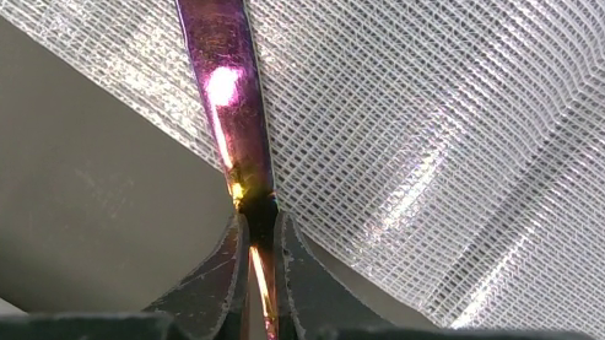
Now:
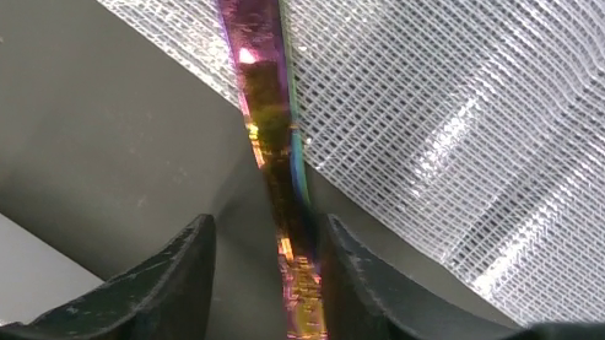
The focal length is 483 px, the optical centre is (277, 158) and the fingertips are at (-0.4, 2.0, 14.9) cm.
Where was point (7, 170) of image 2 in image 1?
out of view
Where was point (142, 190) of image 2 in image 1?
[125, 253]
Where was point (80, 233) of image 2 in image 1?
[60, 299]
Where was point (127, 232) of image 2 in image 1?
[110, 295]
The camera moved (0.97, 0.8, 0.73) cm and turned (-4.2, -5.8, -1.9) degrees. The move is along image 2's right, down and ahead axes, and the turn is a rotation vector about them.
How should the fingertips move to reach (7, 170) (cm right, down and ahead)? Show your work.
In image 1: out of view, so can't triangulate
Depth ≈ 15.4 cm
Right of the camera = (x - centre x) · depth / focal length = (7 - 277) · 15.4 / 483 = -8.6 cm
Down from the camera = (y - centre y) · depth / focal length = (170 - 158) · 15.4 / 483 = 0.4 cm
From the fingertips = (right, down, depth) - fingertips = (-8.6, 0.4, 15.4) - (-0.4, 2.0, 14.9) = (-8.2, -1.6, 0.5) cm
If I closed now, would that point be between the fingertips? no
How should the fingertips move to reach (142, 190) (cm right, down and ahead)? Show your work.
In image 1: (125, 253)
Lens distortion: small
With the camera's turn undone = (125, 253) rotated by (4.2, 5.8, 1.9) degrees = (176, 211)
Disparity in x = 176 - 142 = 34 px
Pixels from centre = 176 - 277 = -101 px
Depth = (focal length · move right - pixels from centre · move ahead) / disparity = (483 · 0.97 - (-101) · 0.73) / 34 = (468.51 - (-73.73)) / 34 = 542.24 / 34 = 15.9 cm
Right of the camera = (x - centre x) · depth / focal length = (142 - 277) · 15.9 / 483 = -4.4 cm
Down from the camera = (y - centre y) · depth / focal length = (190 - 158) · 15.9 / 483 = 1.1 cm
From the fingertips = (right, down, depth) - fingertips = (-4.4, 1.1, 15.9) - (-0.4, 2.0, 14.9) = (-4.0, -0.9, 1.0) cm
If I closed now, would that point be between the fingertips? maybe
